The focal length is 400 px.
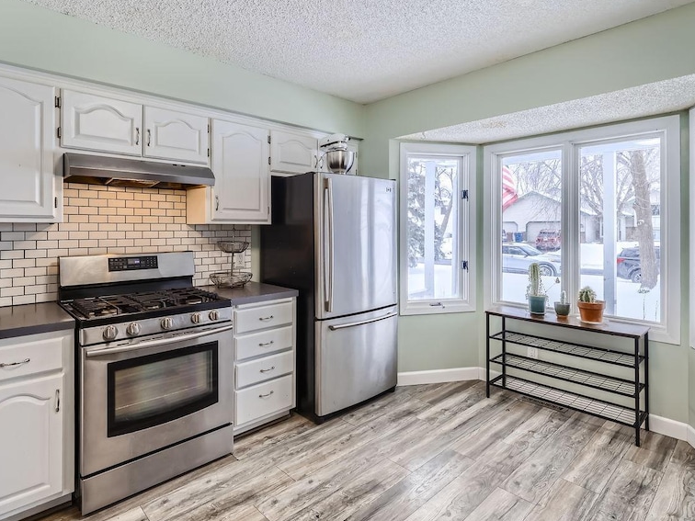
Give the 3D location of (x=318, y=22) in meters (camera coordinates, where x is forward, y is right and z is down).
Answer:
(2.30, -0.17, -1.40)

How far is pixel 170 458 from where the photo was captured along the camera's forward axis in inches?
91.0

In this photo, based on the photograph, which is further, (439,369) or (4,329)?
(439,369)

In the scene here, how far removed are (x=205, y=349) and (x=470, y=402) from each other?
7.05 ft

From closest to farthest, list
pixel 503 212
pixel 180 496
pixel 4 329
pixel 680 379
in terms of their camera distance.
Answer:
pixel 4 329
pixel 180 496
pixel 680 379
pixel 503 212

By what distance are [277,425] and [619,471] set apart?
2159 mm

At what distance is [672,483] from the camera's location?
2286mm

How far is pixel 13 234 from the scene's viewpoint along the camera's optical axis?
2314mm

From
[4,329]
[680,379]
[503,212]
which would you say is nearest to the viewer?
[4,329]

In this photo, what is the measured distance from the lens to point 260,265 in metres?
3.45

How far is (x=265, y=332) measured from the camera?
9.39ft

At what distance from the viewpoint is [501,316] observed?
3.44m

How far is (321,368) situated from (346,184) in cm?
137

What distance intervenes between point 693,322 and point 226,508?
3041 millimetres

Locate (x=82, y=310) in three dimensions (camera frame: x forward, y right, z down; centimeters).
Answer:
(217, -141, 26)

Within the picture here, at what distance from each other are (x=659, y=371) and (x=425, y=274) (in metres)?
1.83

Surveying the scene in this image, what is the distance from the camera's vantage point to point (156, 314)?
2.22m

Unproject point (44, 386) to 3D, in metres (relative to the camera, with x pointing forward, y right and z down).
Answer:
(1.96, -1.45, 0.60)

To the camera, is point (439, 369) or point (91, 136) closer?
point (91, 136)

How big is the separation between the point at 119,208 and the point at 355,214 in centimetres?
164

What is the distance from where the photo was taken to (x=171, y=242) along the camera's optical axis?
2.96 metres

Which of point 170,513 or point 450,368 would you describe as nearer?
point 170,513

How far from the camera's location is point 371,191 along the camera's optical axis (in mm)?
3175
